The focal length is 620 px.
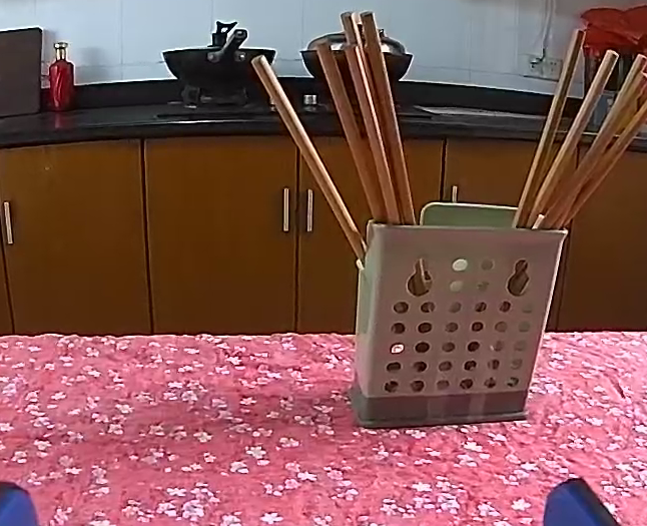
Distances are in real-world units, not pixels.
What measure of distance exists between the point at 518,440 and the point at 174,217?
1.21 meters

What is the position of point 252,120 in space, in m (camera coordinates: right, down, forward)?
(-0.167, -0.343, 1.449)

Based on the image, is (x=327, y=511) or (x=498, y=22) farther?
(x=498, y=22)

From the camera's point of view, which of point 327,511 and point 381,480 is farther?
point 381,480

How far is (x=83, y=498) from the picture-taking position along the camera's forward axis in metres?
0.31

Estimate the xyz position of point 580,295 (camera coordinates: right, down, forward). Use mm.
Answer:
(779, 85, 1752)

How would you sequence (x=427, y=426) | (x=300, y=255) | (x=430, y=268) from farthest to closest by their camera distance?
(x=300, y=255) > (x=427, y=426) > (x=430, y=268)

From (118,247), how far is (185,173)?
0.25m

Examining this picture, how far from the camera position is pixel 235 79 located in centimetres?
160.8

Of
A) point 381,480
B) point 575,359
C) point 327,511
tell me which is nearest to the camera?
point 327,511

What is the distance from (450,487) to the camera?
343 mm

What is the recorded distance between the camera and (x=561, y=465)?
36.5 cm

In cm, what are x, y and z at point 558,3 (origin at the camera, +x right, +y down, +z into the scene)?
(88.2, -98.5, 205.4)

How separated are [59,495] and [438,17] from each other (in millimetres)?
2034

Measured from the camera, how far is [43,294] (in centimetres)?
146.3

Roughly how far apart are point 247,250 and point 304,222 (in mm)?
159

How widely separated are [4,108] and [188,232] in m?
0.85

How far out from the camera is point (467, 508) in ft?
1.06

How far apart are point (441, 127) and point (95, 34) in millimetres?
1146

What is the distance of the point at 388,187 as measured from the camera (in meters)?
0.35

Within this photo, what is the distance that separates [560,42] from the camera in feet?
6.88

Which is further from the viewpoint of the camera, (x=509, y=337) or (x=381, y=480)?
(x=509, y=337)

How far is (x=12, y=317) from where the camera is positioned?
1.46 meters
